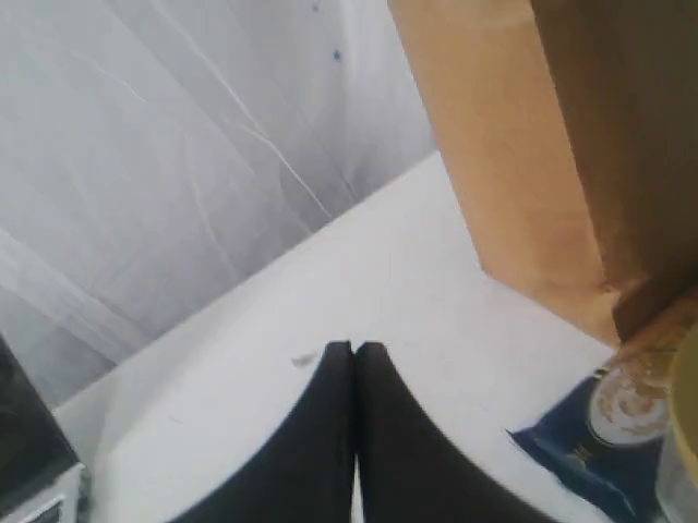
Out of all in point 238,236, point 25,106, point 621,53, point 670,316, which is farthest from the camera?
point 238,236

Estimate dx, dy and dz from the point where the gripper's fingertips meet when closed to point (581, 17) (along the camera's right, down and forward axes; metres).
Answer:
(0.099, -0.127, 0.114)

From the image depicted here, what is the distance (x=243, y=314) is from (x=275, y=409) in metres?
0.17

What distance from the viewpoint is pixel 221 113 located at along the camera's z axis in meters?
0.69

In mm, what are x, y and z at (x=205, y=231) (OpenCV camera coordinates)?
(-198, -8, 751)

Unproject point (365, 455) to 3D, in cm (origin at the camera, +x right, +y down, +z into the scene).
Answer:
(0.3, 3.2, 7.8)

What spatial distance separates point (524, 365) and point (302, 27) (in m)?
0.48

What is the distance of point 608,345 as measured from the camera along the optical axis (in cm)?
38.0

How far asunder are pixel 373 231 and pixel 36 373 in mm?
516

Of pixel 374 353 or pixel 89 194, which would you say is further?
pixel 89 194

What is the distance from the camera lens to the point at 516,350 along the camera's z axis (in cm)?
42.2

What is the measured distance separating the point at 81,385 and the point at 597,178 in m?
0.76

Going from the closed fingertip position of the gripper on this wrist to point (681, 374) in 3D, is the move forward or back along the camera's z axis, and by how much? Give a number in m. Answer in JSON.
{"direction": "forward", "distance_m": 0.072}

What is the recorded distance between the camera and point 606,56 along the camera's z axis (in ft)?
0.81

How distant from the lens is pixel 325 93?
71.7 centimetres

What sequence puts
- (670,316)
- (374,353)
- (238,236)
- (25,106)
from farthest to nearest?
(238,236) → (25,106) → (670,316) → (374,353)

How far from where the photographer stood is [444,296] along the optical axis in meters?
0.51

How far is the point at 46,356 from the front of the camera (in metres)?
0.75

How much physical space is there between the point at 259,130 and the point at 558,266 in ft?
1.53

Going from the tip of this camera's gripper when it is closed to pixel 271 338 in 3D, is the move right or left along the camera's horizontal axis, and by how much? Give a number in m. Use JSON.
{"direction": "left", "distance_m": 0.085}

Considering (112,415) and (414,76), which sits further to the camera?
(112,415)

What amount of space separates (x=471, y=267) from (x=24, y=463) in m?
0.51

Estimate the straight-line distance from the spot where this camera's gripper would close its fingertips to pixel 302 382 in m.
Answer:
0.41

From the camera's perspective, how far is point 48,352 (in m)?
0.75

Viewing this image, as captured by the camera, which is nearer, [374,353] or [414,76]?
[374,353]

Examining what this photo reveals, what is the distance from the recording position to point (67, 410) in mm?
687

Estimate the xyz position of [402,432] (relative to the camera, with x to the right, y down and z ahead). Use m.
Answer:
(0.008, 0.029, 0.080)
